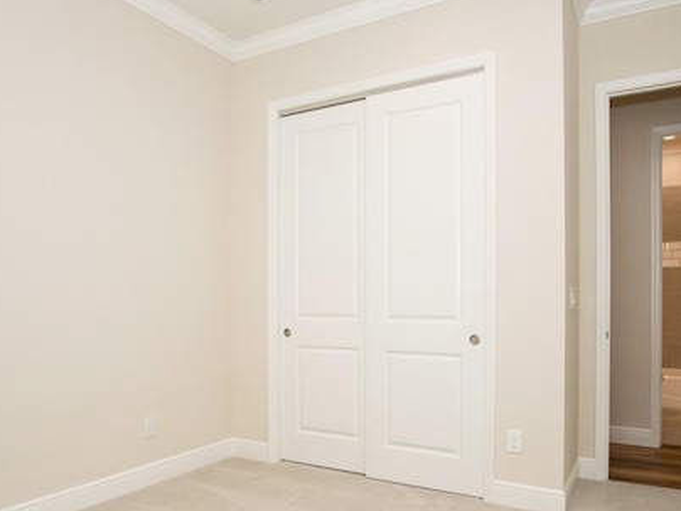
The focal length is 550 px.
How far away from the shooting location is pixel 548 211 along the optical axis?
2819 millimetres

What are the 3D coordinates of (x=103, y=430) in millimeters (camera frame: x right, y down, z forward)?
(-1275, 946, 2894)

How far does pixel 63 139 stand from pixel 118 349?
1.13 meters

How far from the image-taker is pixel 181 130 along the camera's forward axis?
139 inches

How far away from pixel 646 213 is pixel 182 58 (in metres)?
3.45

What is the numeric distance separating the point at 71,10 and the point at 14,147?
0.82 meters

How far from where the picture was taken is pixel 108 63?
307 centimetres

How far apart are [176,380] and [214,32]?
228 centimetres

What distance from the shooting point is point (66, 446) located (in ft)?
8.87

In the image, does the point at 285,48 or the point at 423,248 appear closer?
the point at 423,248

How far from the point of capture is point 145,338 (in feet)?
10.4

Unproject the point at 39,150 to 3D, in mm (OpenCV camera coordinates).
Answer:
(-1455, -500, 2690)

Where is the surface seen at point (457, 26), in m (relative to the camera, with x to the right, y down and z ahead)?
(0.65, -1.27, 3.15)

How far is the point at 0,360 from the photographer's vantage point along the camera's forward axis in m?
2.44

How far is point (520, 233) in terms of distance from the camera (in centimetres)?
288

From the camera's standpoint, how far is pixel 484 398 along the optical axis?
9.62ft

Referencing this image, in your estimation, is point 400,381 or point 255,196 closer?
point 400,381

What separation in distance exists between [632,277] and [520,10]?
2.28m

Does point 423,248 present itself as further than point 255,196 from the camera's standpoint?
No

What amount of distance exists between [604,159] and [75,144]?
2994 mm

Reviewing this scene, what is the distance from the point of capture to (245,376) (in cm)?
376
